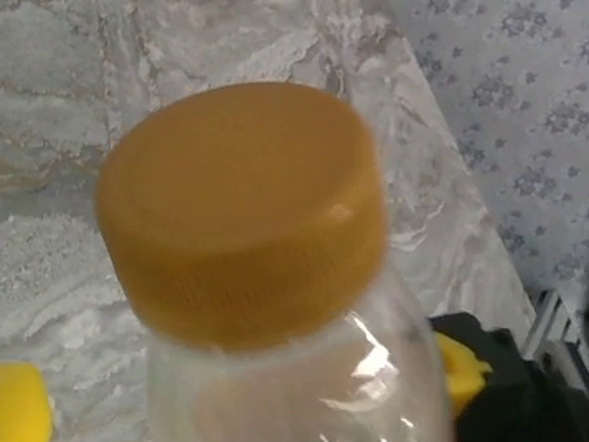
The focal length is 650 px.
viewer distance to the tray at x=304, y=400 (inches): Tray not found.
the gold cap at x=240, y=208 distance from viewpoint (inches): 3.2
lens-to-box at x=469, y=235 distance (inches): Box not visible.
